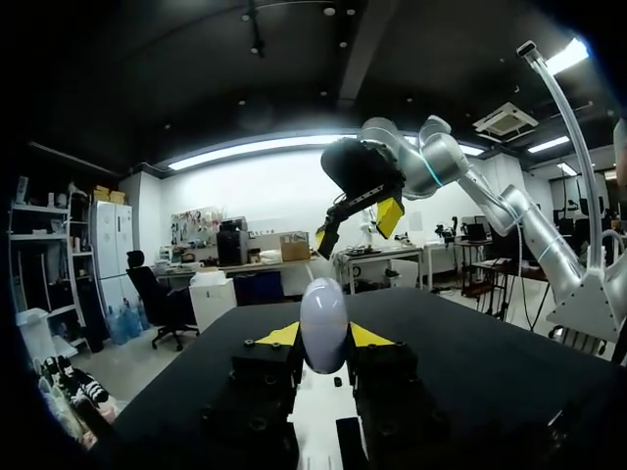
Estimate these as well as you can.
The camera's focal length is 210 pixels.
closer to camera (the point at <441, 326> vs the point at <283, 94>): the point at <441, 326>
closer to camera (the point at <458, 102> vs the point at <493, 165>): the point at <458, 102>
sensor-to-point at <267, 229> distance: 3.07 m
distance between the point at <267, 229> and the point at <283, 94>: 2.13 m
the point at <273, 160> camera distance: 3.12 m
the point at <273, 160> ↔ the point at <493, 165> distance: 4.50 m
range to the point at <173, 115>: 2.10 m
